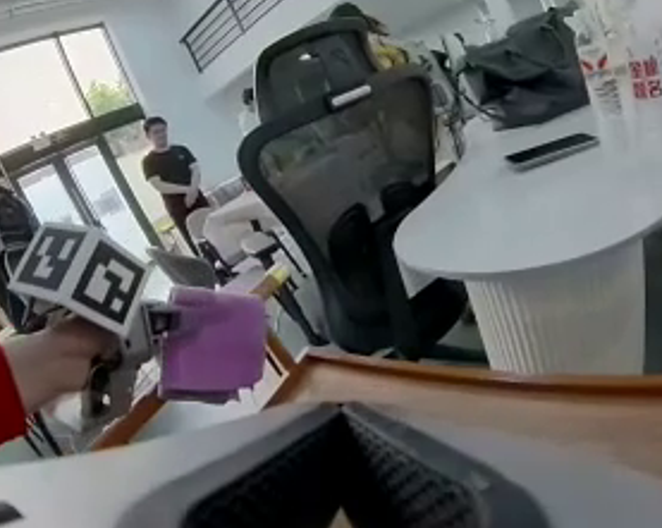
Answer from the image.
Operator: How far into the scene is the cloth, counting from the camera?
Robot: 41.2 cm
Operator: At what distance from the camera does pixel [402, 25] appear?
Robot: 432.8 cm
